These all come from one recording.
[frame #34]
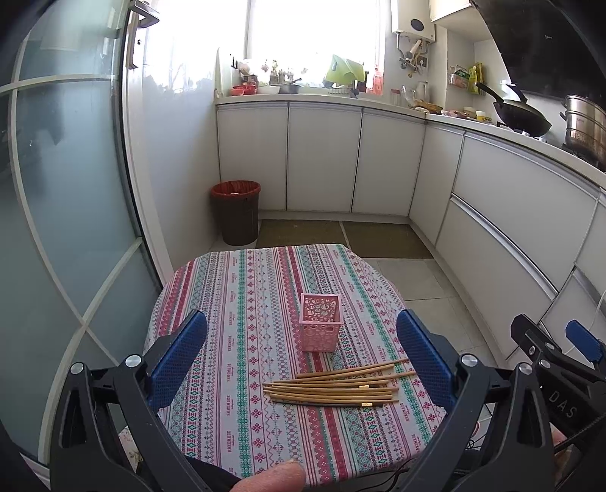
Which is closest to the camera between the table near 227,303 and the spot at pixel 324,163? The table near 227,303
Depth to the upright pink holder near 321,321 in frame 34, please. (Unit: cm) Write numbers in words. Thirty-nine centimetres
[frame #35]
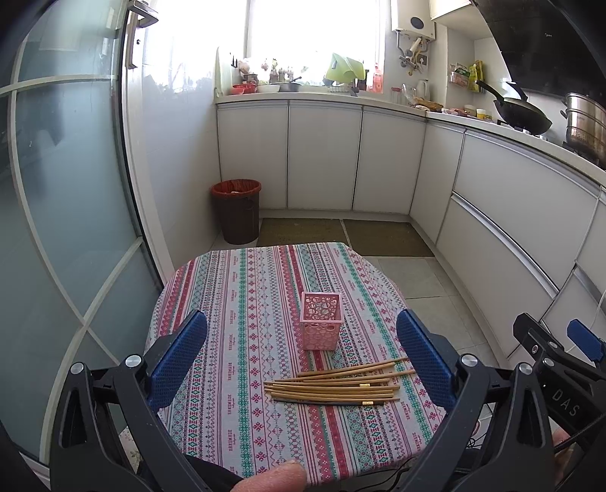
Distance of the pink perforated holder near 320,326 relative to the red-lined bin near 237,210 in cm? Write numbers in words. Eighty-six centimetres
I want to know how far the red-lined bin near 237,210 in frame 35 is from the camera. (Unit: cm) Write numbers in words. One hundred eleven centimetres
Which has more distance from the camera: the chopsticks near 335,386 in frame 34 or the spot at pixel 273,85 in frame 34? The spot at pixel 273,85 in frame 34
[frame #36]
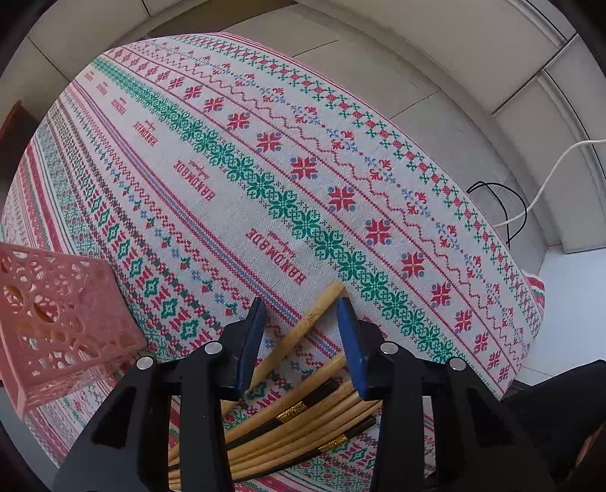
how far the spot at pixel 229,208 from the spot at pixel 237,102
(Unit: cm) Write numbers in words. Eight centimetres
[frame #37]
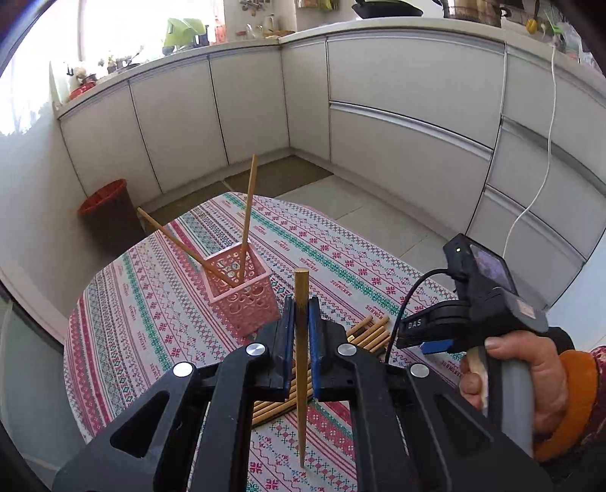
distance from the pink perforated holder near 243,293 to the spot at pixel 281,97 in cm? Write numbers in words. One hundred twenty-six centimetres
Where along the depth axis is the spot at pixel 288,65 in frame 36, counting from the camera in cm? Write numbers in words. Fourteen centimetres
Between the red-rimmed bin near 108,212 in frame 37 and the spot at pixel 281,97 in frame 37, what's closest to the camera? The red-rimmed bin near 108,212 in frame 37
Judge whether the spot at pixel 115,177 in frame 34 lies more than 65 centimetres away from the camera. No
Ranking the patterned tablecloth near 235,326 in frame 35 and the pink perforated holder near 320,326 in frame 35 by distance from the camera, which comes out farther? The patterned tablecloth
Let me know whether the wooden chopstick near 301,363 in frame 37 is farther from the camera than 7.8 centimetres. Yes
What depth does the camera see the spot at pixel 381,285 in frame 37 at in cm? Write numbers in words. Thirty-five centimetres
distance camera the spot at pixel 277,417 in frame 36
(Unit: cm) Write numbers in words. Eleven centimetres
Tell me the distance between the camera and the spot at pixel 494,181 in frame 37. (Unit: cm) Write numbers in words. Forty-nine centimetres
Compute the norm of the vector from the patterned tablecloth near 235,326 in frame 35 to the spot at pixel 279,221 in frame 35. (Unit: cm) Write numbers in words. One hundred two centimetres
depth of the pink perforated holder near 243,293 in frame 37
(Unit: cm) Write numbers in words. Twenty-five centimetres
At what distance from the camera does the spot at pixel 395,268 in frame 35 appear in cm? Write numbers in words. One hundred ten centimetres
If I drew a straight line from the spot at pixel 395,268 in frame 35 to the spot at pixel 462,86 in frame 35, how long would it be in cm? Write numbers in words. One hundred forty centimetres
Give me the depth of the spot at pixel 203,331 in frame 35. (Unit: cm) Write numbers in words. Ten centimetres
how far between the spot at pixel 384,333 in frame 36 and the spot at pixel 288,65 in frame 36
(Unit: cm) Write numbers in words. Twenty centimetres
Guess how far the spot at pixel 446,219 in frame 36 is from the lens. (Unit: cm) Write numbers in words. Thirteen centimetres
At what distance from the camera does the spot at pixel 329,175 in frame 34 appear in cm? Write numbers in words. One hundred thirty centimetres
